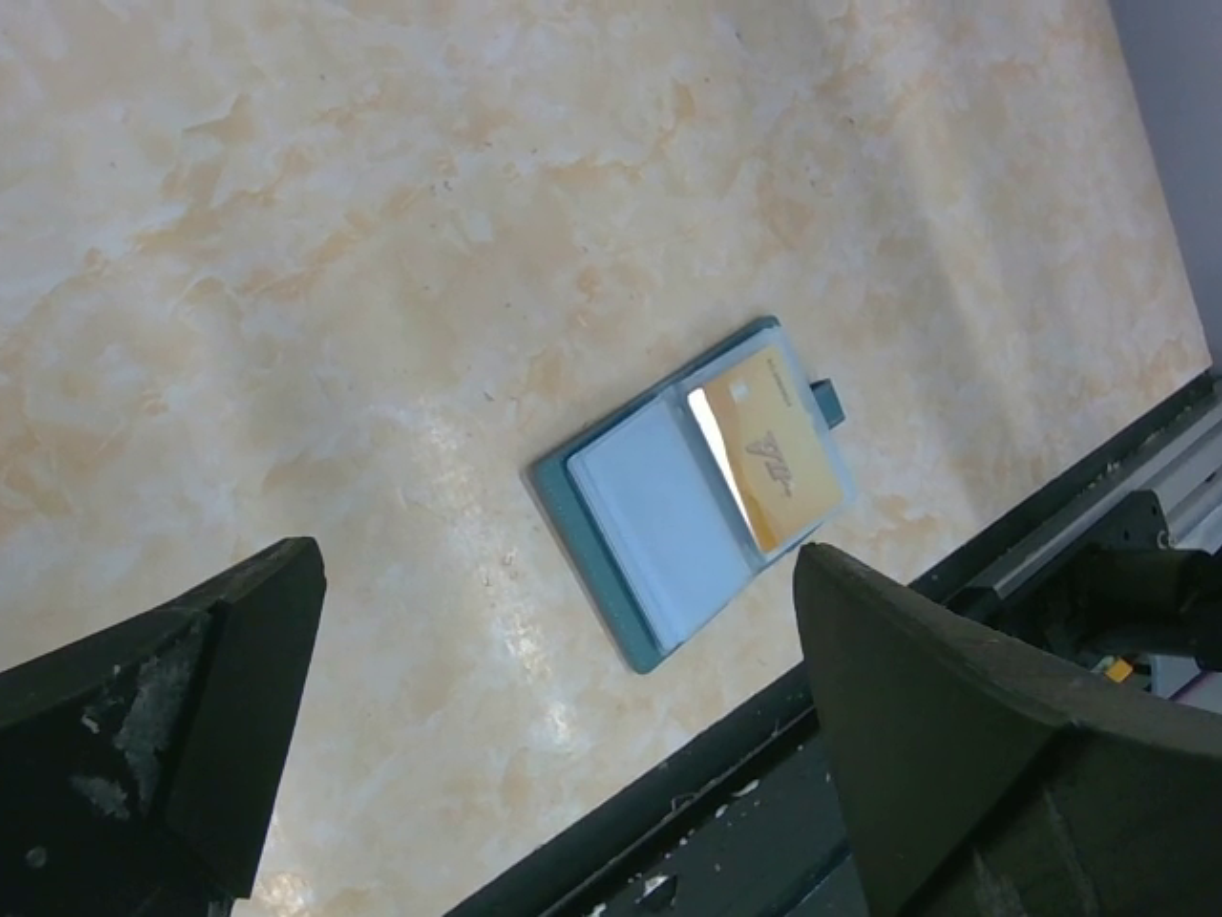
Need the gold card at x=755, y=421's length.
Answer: 8.4 cm.
